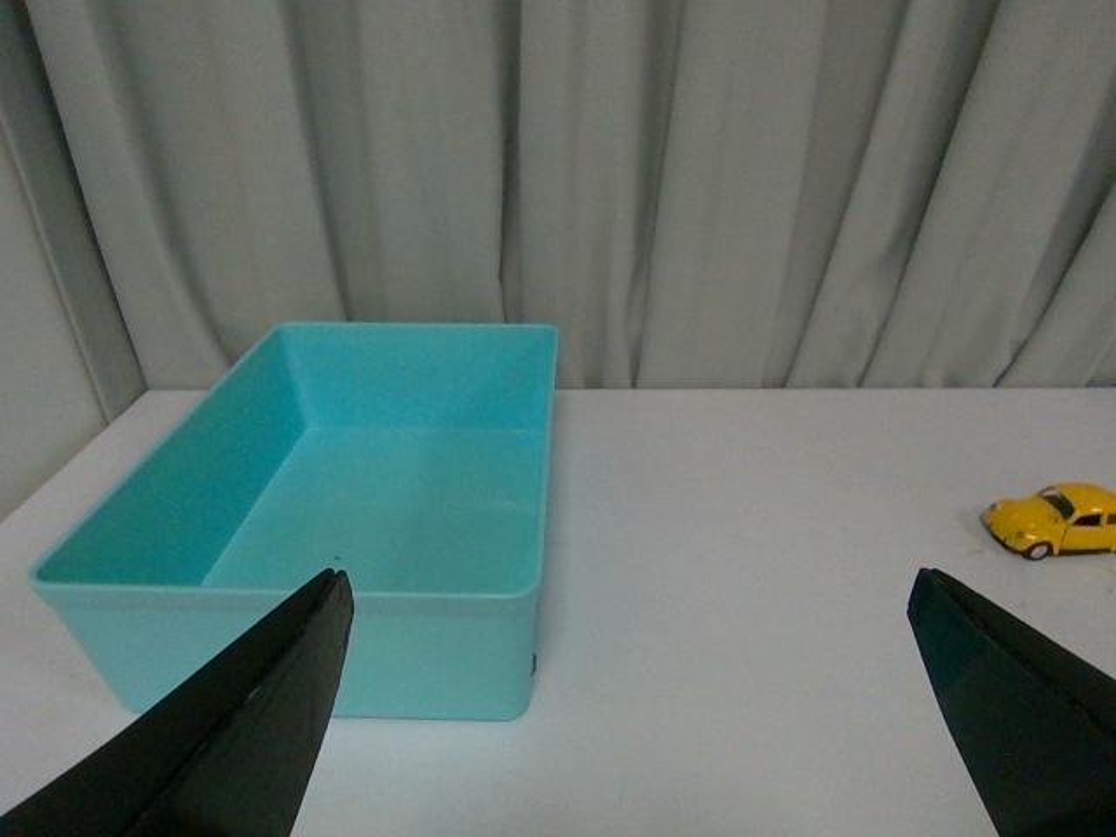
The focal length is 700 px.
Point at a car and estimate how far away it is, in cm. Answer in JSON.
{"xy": [1054, 522], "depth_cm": 46.8}
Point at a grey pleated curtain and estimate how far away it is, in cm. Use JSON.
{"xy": [698, 173], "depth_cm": 55.1}
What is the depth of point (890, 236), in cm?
59.4
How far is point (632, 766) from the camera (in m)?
0.353
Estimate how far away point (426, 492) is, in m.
0.543
